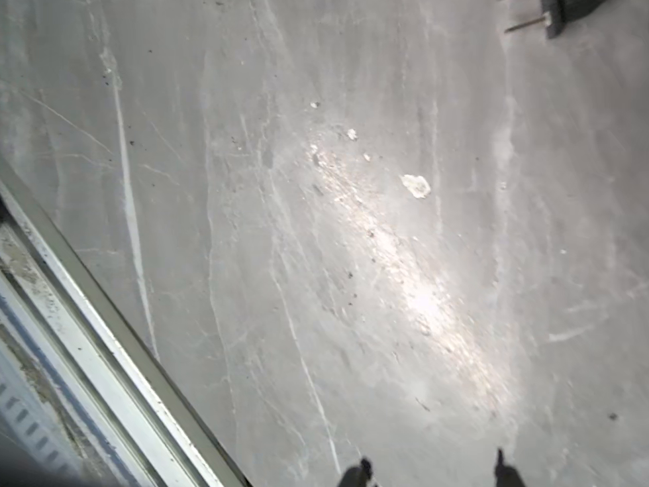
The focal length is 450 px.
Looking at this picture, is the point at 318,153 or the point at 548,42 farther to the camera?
the point at 318,153

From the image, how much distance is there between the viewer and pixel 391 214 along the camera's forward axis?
202mm

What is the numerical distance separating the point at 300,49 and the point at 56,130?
15.9 cm

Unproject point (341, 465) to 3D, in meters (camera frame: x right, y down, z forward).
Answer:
(0.011, 0.113, 0.247)

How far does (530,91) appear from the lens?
0.16 m

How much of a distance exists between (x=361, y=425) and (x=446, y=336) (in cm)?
6.9

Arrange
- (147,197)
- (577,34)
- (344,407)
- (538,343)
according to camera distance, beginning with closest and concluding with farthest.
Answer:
(577,34) → (538,343) → (344,407) → (147,197)

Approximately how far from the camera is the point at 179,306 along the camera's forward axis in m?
0.27

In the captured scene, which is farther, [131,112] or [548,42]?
[131,112]

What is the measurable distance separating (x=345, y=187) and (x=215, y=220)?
0.251 ft

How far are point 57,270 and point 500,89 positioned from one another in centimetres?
27.7

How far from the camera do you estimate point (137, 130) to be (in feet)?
0.85

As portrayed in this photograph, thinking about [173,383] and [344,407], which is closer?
[344,407]

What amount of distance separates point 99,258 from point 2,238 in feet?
0.24

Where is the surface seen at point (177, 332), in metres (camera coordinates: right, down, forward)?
(-0.080, 0.047, 0.280)

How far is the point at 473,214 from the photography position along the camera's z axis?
0.18m

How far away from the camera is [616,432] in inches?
6.88

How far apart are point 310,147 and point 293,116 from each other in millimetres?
15

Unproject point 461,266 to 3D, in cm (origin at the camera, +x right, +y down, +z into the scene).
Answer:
(6.2, 1.0, 19.2)

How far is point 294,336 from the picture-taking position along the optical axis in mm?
243

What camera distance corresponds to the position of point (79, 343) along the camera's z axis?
0.32 meters

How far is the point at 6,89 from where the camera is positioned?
295mm

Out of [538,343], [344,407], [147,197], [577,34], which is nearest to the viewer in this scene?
[577,34]
